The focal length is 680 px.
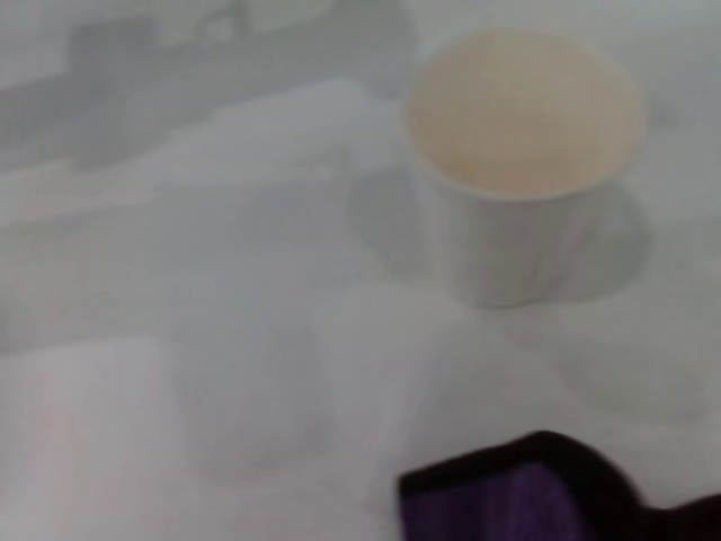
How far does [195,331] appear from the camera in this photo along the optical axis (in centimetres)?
27.9

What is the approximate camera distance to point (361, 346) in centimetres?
27.0

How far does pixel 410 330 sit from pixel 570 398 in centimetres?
6.5

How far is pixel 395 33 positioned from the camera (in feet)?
1.194

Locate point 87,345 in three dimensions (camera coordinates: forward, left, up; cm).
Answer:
(27.8, 11.4, -3.0)

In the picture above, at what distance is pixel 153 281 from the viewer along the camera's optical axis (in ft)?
0.961

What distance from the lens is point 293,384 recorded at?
10.39 inches

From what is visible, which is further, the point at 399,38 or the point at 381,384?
the point at 399,38

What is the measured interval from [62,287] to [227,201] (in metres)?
0.079

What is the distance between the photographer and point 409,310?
27.7 cm

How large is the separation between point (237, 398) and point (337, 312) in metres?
0.052

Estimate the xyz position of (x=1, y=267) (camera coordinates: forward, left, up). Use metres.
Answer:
(0.301, 0.160, 0.002)

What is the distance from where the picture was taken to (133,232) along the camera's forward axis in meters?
0.307

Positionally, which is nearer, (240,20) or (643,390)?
(643,390)

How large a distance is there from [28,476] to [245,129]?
17.9cm

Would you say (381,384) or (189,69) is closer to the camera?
(381,384)

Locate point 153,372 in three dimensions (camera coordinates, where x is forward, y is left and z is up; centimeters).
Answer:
(27.1, 8.5, -4.0)

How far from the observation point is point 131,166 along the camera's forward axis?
32.7 cm

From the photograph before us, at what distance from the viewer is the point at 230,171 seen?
1.056ft

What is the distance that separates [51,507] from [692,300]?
253 millimetres

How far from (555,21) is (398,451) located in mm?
242
